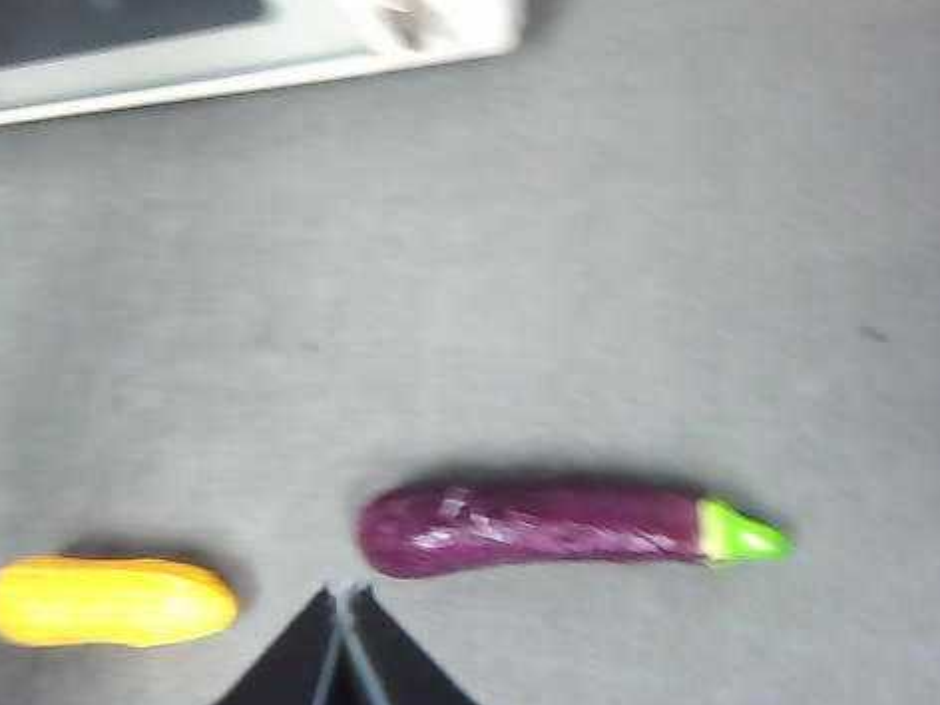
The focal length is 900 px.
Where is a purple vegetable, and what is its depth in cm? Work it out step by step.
Position in the image: (421, 528)
Edge pixels: (359, 533), (741, 515)
Span in the image = √((741 − 359)² + (533 − 515)²) = 382 px
True span ≈ 15.3 cm
Depth = focal length × true span ÷ span in the image = 900 × 15.3 ÷ 382 = 36.0 cm
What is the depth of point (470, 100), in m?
0.450
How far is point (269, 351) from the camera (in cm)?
46.8
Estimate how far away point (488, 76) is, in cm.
44.8
